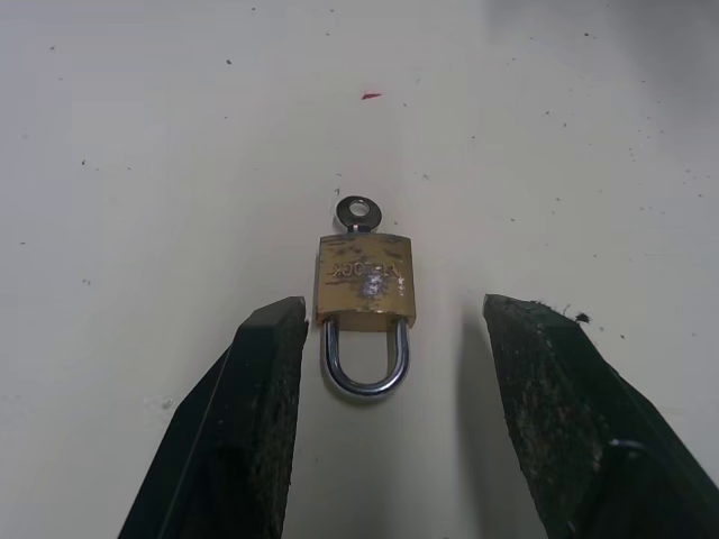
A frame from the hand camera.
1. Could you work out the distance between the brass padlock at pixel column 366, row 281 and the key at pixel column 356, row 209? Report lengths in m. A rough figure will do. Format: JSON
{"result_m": 0.03}
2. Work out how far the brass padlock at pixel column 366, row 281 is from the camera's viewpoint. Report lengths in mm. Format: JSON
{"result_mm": 102}
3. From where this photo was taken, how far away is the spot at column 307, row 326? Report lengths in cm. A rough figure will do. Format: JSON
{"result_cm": 11}
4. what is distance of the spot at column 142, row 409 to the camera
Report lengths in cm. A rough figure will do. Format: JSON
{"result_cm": 10}
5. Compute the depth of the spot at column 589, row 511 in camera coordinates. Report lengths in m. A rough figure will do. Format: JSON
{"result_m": 0.06}
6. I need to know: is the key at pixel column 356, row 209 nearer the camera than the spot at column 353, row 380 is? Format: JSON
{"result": false}
